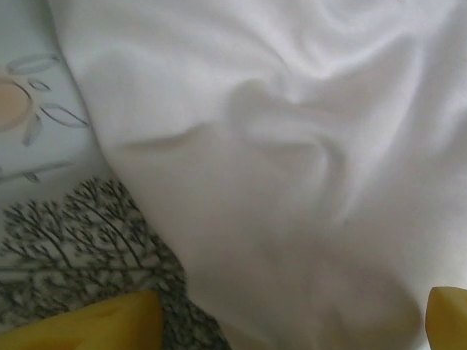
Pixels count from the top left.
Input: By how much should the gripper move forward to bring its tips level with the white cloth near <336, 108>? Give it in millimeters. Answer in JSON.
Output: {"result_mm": 41}
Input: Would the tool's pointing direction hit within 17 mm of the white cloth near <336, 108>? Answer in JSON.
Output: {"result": false}
